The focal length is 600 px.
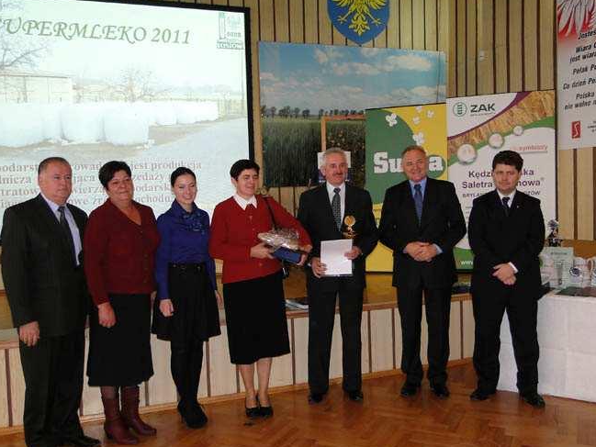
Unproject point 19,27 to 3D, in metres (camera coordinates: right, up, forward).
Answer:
(-3.08, 2.18, 6.64)

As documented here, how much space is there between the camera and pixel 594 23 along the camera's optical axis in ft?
19.3

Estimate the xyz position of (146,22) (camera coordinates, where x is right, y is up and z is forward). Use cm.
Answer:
(-181, 241, 719)

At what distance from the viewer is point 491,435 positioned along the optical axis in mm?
3208

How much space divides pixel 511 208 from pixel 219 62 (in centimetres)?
492

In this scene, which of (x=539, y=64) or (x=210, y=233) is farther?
(x=539, y=64)

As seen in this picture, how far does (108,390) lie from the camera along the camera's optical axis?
3216 mm

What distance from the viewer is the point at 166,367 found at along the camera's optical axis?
12.8 feet

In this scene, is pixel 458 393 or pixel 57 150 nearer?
pixel 458 393

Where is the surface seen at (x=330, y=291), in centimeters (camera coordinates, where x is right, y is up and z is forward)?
(20, -42, 374)

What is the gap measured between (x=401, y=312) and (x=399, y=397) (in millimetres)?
553

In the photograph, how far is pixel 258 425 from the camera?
11.4ft

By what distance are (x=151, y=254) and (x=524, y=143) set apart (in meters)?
4.23

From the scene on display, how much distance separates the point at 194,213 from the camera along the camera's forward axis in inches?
132

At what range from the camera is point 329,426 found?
135 inches

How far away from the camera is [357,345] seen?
151 inches

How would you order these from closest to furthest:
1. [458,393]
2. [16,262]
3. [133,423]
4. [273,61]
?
1. [16,262]
2. [133,423]
3. [458,393]
4. [273,61]

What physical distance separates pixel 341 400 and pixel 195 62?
16.4 ft

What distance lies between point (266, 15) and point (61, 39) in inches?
102

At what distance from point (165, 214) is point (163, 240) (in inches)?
5.9

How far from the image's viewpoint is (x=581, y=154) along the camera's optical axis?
6085 mm

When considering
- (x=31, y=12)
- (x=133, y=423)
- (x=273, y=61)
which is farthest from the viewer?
(x=273, y=61)
